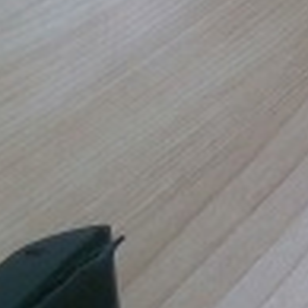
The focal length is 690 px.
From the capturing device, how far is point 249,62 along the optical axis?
0.710ft

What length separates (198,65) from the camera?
21.9 centimetres

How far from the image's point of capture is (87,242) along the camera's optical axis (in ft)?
0.298

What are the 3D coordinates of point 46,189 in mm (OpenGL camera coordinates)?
(-27, -10, -199)

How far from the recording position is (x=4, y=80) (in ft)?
0.755

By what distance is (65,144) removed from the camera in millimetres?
208

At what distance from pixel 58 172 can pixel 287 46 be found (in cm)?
7.9

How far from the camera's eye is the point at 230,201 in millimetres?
184

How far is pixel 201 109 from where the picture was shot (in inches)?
8.16

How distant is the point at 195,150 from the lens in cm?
19.8

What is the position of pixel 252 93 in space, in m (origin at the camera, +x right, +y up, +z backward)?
(0.029, 0.018, -0.207)

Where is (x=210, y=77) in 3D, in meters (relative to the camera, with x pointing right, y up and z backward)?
(0.018, 0.023, -0.215)

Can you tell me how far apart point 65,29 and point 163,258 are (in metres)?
0.096

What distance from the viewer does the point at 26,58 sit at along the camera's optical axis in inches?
9.25
